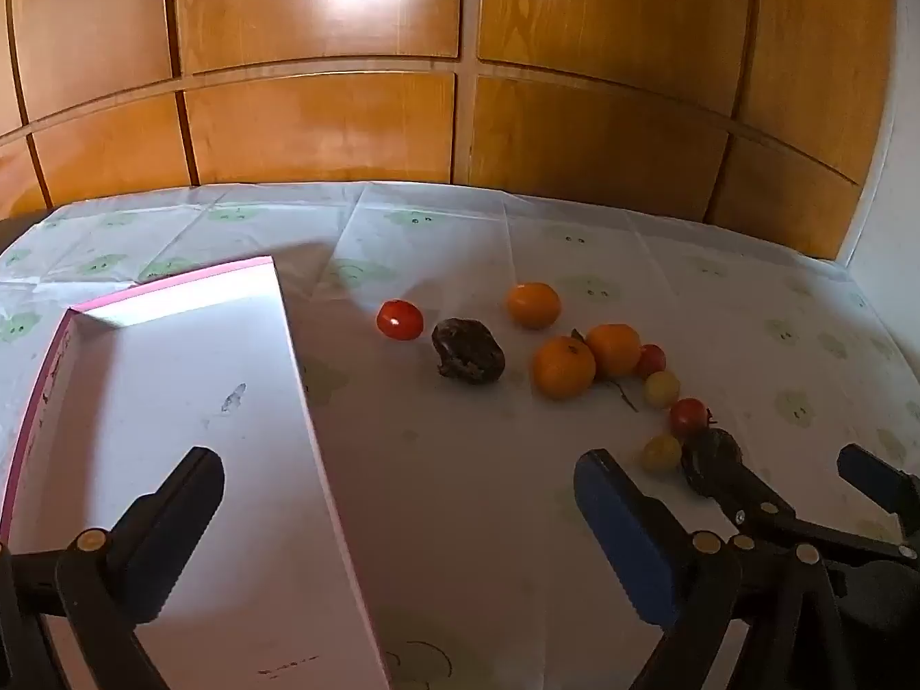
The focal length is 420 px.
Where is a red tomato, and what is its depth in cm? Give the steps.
Position in the image: (399, 320)
Opposite edges: (376, 320), (423, 320)
Apparent span = 423 - 376 = 47 px
Real span ≈ 3.0 cm
Distance from the camera = focal length × real span / apparent span = 420 × 3.0 / 47 = 26.8 cm
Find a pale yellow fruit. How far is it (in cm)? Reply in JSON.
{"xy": [661, 387], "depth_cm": 23.2}
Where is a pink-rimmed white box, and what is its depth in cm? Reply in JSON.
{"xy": [262, 638], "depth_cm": 13.4}
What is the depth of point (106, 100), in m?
0.451
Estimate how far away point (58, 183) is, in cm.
54.2
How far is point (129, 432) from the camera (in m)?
0.212
